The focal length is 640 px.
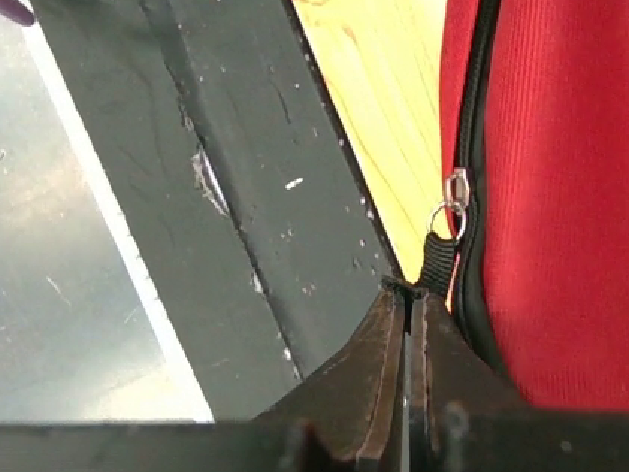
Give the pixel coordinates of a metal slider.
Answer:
(454, 190)

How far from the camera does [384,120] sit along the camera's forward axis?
259mm

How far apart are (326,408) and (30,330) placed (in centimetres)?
31.7

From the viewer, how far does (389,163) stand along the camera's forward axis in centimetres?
26.3

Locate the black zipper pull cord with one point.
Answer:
[438, 262]

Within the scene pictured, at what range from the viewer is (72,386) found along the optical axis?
0.36 meters

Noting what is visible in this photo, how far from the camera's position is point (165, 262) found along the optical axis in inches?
12.38

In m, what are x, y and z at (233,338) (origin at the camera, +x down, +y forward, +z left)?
(0.048, 0.308, 0.036)

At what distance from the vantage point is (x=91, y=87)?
31.0cm

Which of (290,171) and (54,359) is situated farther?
(54,359)

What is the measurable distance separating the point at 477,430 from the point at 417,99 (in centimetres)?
22.9

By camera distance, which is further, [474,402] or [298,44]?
[298,44]

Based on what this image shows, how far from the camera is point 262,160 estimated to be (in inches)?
11.19

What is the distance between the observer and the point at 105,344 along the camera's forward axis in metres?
0.34

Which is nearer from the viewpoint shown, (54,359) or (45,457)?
(45,457)

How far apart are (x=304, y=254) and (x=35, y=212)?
146mm

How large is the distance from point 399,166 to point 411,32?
0.175ft

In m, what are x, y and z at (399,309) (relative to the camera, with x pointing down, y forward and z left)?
(0.015, 0.128, -0.017)

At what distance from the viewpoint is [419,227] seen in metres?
0.26

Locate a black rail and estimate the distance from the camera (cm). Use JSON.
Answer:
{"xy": [214, 142], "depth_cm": 29.2}
